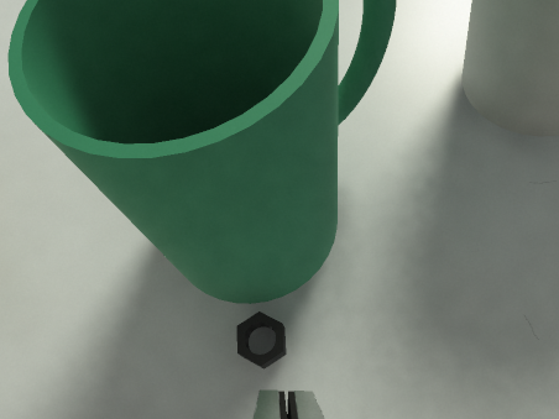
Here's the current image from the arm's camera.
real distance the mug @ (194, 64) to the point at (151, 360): 10.6 cm
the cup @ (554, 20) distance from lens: 13.8 cm
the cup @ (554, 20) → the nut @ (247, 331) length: 13.3 cm
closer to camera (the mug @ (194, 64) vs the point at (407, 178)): the mug @ (194, 64)
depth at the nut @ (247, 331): 16.6 cm
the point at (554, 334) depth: 16.2 cm
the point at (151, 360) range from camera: 17.1 cm
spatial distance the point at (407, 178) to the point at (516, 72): 5.2 cm
